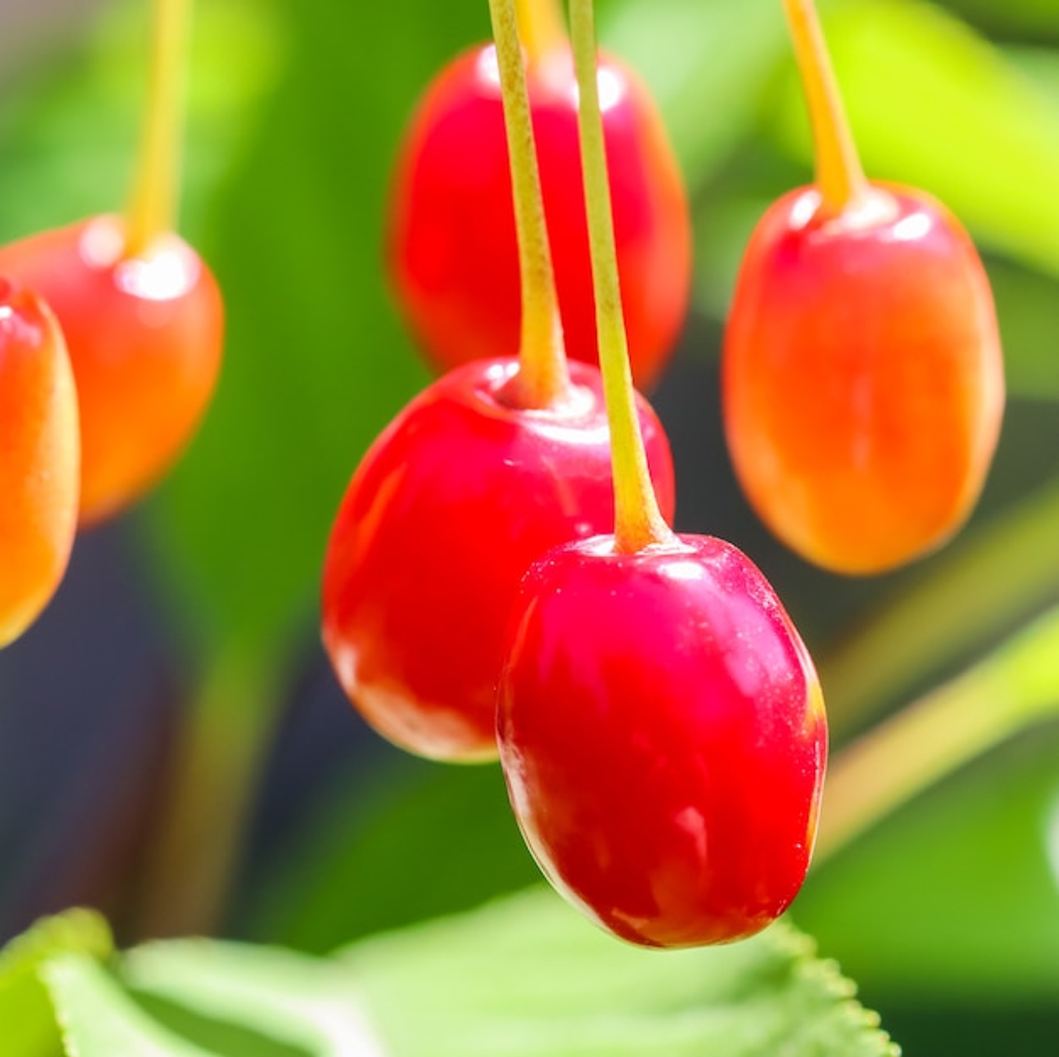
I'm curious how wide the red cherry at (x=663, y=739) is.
approximately 0.012 meters

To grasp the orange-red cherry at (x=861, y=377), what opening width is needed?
approximately 0.013 meters

